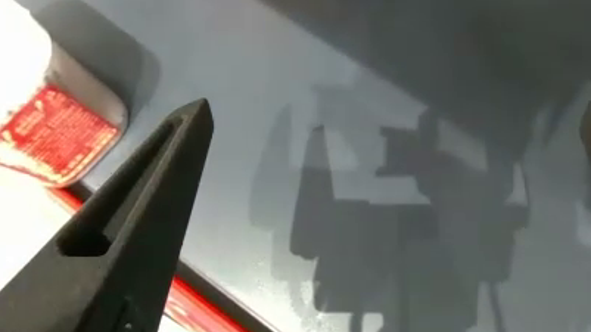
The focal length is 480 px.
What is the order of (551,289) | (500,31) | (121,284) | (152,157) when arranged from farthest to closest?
(500,31) → (551,289) → (152,157) → (121,284)

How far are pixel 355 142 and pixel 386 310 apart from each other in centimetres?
8.1

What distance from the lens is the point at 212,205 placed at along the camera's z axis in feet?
0.802

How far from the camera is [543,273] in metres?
0.216

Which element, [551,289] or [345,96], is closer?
[551,289]

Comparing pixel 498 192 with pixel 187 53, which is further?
pixel 187 53

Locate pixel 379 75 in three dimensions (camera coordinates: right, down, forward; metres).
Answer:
(0.045, -0.048, 0.252)

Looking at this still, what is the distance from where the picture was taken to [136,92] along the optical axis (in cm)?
26.6

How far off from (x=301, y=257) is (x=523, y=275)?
0.104 metres

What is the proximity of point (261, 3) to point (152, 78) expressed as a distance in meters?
0.072

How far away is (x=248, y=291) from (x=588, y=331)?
15.5 cm

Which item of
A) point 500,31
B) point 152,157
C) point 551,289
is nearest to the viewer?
point 152,157

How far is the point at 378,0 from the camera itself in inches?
10.41

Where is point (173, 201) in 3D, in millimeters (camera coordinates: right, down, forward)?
(-24, 7, 104)

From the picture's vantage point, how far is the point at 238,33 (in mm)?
268

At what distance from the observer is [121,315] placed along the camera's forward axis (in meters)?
0.083

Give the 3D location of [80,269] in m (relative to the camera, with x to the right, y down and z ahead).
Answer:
(-0.032, 0.016, 0.080)

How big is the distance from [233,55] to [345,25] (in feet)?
0.207

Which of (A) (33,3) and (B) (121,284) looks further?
(A) (33,3)

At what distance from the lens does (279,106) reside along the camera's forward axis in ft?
0.833

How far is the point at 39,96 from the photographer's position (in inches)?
7.62

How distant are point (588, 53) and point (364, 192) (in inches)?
5.71

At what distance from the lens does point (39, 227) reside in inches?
9.88
